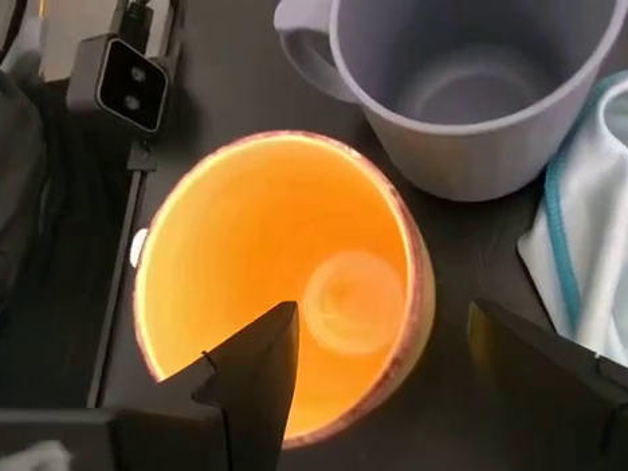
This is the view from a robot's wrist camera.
- A vertical partition drawn in the image halfway between the grey-blue mug at x=466, y=73 and the orange mug at x=283, y=226 splits the picture in two. Which part holds the orange mug at x=283, y=226: right or left?
- left
- From the camera's view, to catch the orange mug at x=283, y=226 before it topples sideways into the grey-blue mug at x=466, y=73, put the support on its left or right side?
- right
- Which of the orange mug at x=283, y=226 or the grey-blue mug at x=466, y=73 leaves more empty space between itself and the bottom of the image?
- the grey-blue mug
